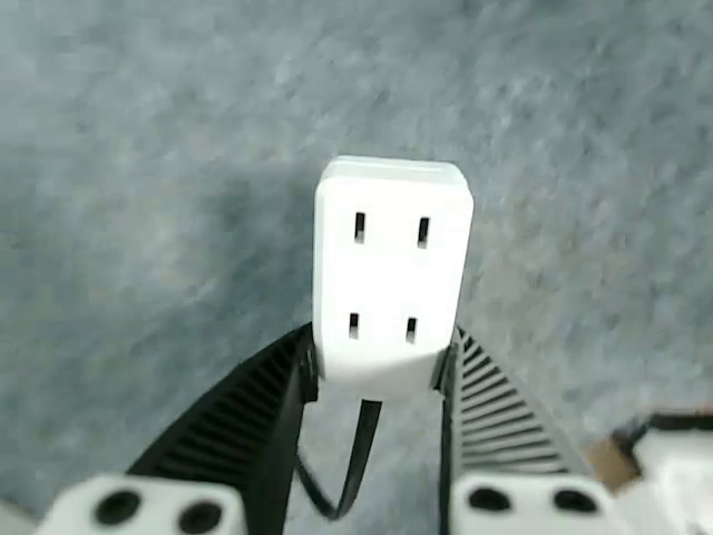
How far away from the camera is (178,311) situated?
0.173 metres

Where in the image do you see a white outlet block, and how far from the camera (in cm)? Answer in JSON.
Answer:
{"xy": [390, 262], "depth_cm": 10.9}

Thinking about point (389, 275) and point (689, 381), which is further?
point (689, 381)

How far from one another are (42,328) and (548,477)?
0.173 metres

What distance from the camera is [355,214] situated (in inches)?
4.15

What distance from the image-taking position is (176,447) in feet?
0.287

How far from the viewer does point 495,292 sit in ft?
0.544

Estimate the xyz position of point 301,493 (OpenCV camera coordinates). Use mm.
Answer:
(-22, 92, 206)

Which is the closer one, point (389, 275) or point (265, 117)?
point (389, 275)

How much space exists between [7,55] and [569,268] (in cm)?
17.6

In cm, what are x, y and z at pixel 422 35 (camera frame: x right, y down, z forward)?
(1.7, -6.1, 13.3)

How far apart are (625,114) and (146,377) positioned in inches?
7.04

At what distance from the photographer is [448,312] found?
113 mm

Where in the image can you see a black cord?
(354, 461)

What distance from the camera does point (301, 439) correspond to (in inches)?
7.67

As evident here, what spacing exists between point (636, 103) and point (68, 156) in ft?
0.536

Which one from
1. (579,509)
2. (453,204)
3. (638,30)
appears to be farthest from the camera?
(638,30)

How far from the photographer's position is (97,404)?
19.2 cm

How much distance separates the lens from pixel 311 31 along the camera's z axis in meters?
0.133
